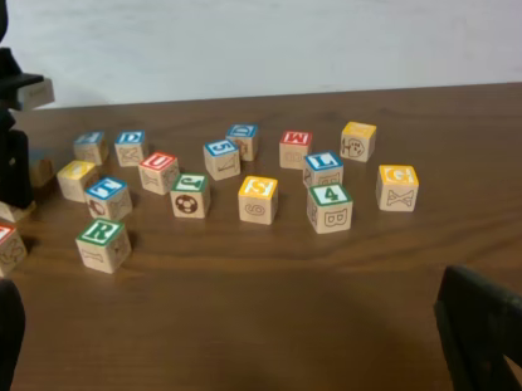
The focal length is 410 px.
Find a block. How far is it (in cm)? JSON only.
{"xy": [103, 242], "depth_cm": 31.9}
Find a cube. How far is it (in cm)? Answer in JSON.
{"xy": [396, 182], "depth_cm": 35.5}
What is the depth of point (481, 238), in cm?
32.9
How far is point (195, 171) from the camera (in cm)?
45.0
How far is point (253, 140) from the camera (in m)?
0.45
